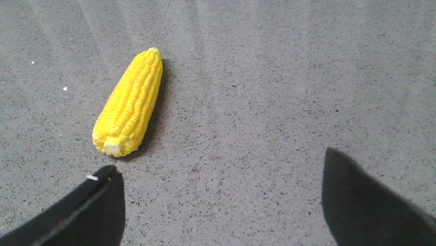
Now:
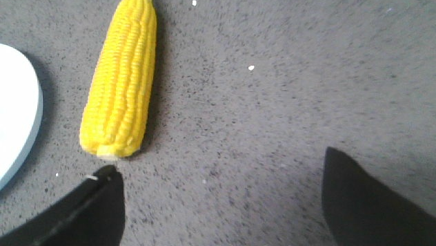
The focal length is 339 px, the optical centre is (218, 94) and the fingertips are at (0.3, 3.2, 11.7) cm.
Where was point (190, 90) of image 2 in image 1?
[183, 116]
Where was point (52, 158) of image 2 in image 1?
[61, 160]
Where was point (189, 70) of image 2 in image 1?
[183, 105]
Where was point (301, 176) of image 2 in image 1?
[264, 171]
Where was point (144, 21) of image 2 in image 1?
[154, 66]
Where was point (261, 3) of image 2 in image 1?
[242, 66]
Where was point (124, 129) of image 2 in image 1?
[129, 125]
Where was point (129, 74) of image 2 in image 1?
[139, 93]
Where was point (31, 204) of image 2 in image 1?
[36, 192]
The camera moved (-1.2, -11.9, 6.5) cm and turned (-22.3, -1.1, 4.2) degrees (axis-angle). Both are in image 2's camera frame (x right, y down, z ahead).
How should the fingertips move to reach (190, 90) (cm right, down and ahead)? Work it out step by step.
Match in image 1: (183, 116)
Lens distortion: small
Corrected for the turn = (183, 116) rotated by (22.3, 1.1, -4.2) degrees = (185, -17)
Parallax in y = -17 - 90 = -107 px
Pixels from centre = -17 - 94 = -111 px
Depth = (focal length * move down - pixels from centre * move ahead) / parallax = (339 * (-11.9) - (-111) * 6.5) / (-107) = (-4034.1 - (-721.5)) / (-107) = -3312.6 / (-107) = 31.0 cm
Right of the camera = (x - centre x) * depth / focal length = (190 - 218) * 31.0 / 339 = -2.6 cm
Down from the camera = (y - centre y) * depth / focal length = (90 - 94) * 31.0 / 339 = -0.4 cm
Offset = (right, down, depth) - fingertips = (-2.6, -0.4, 31.0) - (0.3, 3.2, 11.7) = (-2.9, -3.6, 19.3) cm
Between the fingers? no
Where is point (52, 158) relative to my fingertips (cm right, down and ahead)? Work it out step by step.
Match in image 1: (61, 160)
Lens distortion: small
Corrected for the turn = (61, 160) rotated by (22.3, 1.1, -4.2) degrees = (70, 38)
Parallax in y = 38 - 158 = -120 px
Pixels from centre = 38 - 94 = -56 px
Depth = (focal length * move down - pixels from centre * move ahead) / parallax = (339 * (-11.9) - (-56) * 6.5) / (-120) = (-4034.1 - (-364)) / (-120) = -3670.1 / (-120) = 30.6 cm
Right of the camera ≈ -14.8 cm
Down from the camera ≈ 5.7 cm
Offset = (right, down, depth) - fingertips = (-14.8, 5.7, 30.6) - (0.3, 3.2, 11.7) = (-15.1, 2.5, 18.9) cm
Between the fingers? no
